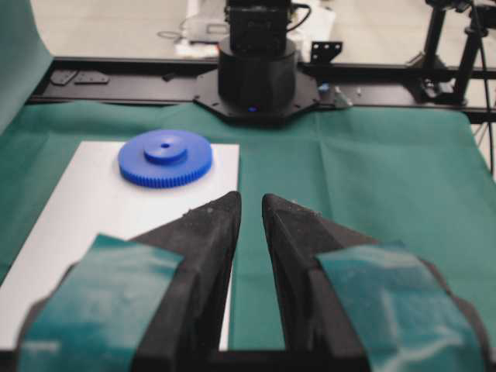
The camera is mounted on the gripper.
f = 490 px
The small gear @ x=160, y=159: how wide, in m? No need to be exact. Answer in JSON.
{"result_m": 0.11}
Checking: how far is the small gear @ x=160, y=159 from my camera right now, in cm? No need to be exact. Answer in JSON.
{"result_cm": 56}
